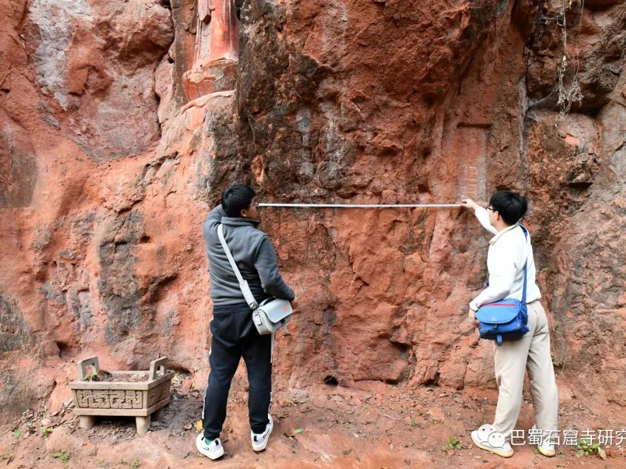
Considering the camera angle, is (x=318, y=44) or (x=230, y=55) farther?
(x=230, y=55)

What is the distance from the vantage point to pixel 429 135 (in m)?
3.87

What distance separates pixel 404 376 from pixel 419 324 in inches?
18.7

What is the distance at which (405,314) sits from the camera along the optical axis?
4.01 m

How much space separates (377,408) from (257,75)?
9.27ft

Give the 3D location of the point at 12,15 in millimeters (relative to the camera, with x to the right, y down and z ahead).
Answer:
(-2760, -2018, 4367)

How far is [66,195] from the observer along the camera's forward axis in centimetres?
436

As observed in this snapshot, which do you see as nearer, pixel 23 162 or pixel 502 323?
pixel 502 323

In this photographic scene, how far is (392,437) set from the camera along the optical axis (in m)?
3.44

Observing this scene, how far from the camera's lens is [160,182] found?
171 inches

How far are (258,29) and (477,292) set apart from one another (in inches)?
112

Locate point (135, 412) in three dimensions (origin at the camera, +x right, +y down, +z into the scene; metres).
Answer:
(-1.28, 1.28, 3.40)

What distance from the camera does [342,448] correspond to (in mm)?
3315

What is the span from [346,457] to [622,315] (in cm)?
246

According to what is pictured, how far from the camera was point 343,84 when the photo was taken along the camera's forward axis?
3629mm

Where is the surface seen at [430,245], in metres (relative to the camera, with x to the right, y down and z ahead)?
(1.01, 0.09, 4.04)

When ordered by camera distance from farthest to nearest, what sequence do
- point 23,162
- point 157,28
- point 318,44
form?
point 157,28 > point 23,162 > point 318,44

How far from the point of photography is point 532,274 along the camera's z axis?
123 inches

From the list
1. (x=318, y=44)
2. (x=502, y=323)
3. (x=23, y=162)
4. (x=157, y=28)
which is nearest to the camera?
(x=502, y=323)

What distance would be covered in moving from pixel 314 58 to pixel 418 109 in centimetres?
92

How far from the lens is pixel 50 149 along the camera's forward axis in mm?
4452

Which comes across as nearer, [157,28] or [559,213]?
[559,213]

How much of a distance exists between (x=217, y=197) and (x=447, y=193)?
6.55 ft
